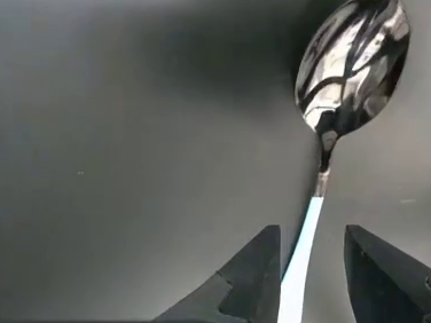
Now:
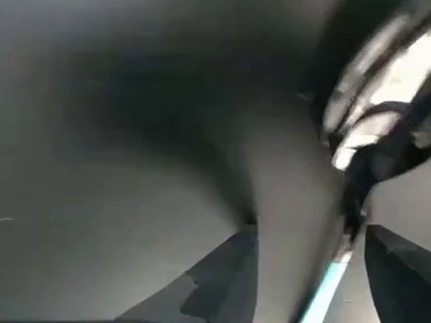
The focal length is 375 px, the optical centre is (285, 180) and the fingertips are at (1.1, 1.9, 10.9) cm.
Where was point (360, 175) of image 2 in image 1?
[327, 129]
